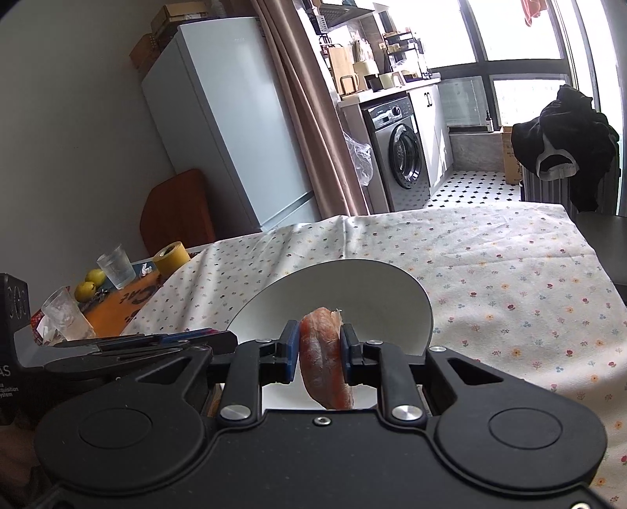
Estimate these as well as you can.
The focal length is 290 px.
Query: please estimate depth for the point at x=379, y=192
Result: 164.0 centimeters
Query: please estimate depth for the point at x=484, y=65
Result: 179.3 centimeters
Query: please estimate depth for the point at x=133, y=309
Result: 50.5 centimeters
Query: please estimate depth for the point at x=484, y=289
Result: 27.1 centimeters
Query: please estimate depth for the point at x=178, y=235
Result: 113.0 centimeters
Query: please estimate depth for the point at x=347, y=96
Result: 140.9 centimeters
